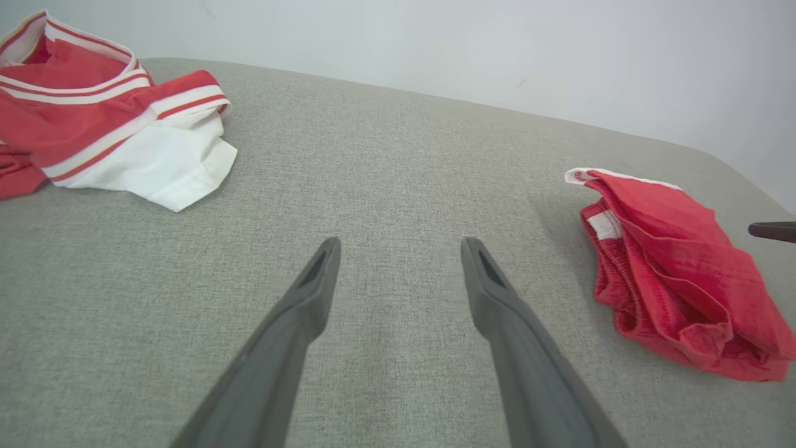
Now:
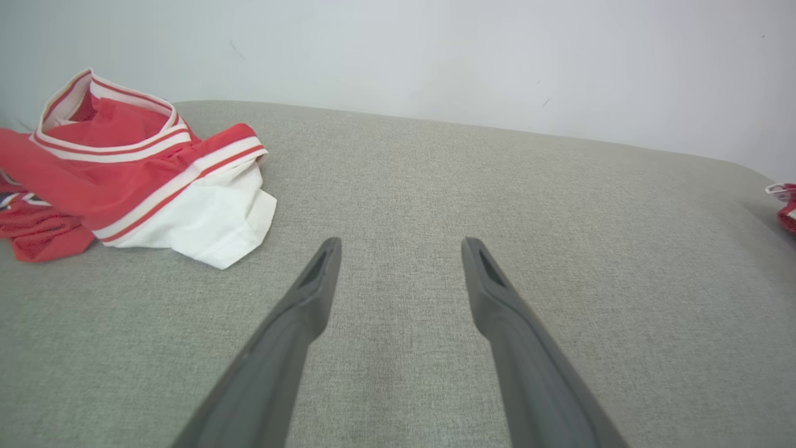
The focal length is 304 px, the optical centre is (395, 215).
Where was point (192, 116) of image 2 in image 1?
[156, 70]
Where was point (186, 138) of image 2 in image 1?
[145, 83]
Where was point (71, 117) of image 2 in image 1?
[24, 60]
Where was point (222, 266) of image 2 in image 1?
[177, 209]
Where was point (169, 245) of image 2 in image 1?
[123, 187]
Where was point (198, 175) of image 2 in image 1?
[154, 118]
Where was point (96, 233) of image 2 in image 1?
[45, 170]
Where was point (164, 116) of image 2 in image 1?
[123, 63]
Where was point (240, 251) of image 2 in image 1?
[195, 194]
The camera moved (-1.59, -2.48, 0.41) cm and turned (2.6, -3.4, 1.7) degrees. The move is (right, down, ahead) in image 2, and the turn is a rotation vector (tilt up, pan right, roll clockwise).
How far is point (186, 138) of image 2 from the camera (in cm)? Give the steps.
Same point in image 1: (145, 83)
Lens distortion: too large to triangulate
Estimated depth ~ 23.9 cm
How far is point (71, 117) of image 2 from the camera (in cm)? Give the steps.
Same point in image 1: (24, 60)
Lens distortion: too large to triangulate
Estimated depth ~ 25.9 cm
